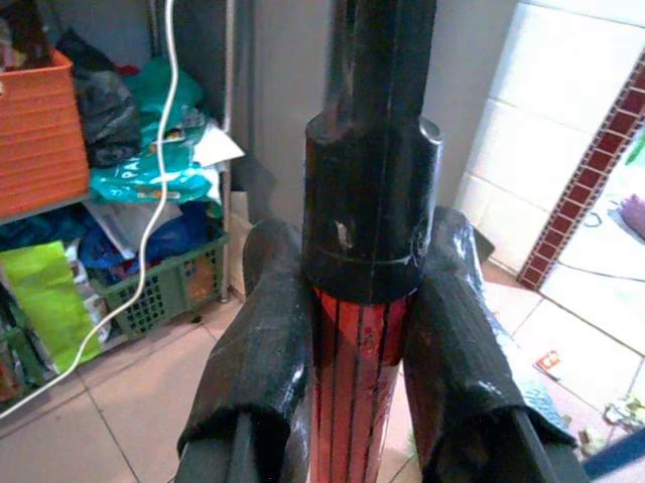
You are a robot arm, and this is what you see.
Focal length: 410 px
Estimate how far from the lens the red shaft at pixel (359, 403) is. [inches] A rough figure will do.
4
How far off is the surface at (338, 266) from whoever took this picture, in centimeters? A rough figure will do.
7
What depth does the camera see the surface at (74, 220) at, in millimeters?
763
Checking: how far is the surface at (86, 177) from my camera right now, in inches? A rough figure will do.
27
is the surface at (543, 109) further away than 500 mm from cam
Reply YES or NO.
YES.
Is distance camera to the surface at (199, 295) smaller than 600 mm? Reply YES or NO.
NO.
